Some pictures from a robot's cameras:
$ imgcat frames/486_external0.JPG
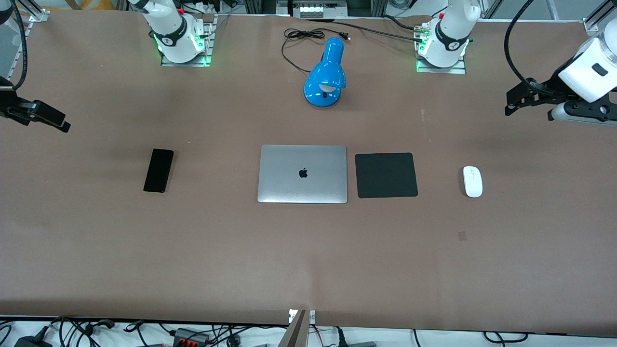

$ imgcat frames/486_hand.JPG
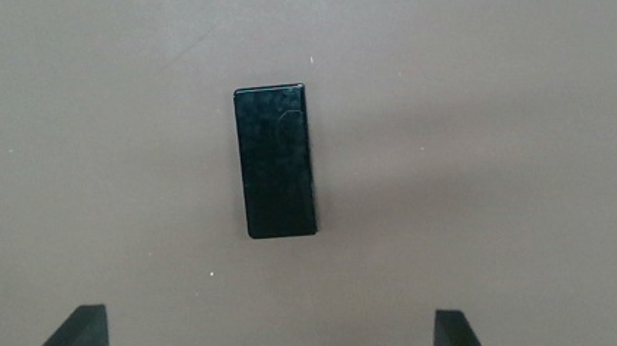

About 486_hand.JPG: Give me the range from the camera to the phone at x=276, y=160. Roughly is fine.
567 millimetres from the camera.
